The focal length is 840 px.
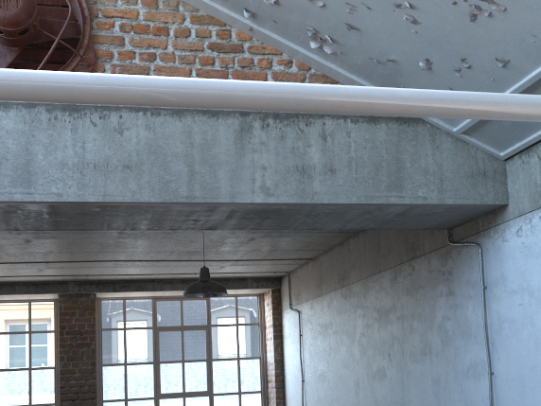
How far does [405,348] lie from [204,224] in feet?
9.62

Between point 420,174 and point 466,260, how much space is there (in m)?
1.23

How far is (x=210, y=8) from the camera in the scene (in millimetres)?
6176

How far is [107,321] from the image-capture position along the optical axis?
47.5ft

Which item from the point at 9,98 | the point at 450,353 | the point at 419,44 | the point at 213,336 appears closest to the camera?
the point at 9,98

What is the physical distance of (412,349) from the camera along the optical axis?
830cm

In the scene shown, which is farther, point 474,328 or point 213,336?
point 213,336

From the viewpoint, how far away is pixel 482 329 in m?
6.76

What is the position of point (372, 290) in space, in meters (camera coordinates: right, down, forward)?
(1.17, 1.00, 9.57)

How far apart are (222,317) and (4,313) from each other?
3.60 m

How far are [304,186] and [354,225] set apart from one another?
1107 millimetres

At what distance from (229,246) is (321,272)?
159cm

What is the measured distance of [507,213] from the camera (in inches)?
251

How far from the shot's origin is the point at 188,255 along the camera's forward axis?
37.8ft

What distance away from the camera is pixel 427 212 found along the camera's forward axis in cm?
655

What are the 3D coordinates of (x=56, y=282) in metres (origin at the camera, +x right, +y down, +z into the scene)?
(-3.38, 1.27, 13.62)

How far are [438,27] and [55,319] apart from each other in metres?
10.6

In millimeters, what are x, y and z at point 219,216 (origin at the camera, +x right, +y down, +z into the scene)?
(-377, 103, 6386)

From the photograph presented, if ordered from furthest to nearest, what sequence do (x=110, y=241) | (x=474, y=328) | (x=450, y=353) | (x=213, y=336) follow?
(x=213, y=336)
(x=110, y=241)
(x=450, y=353)
(x=474, y=328)

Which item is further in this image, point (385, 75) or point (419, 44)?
point (385, 75)

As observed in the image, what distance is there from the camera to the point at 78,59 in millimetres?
5972

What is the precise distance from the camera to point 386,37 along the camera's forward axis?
5.56 meters

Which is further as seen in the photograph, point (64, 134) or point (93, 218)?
point (93, 218)
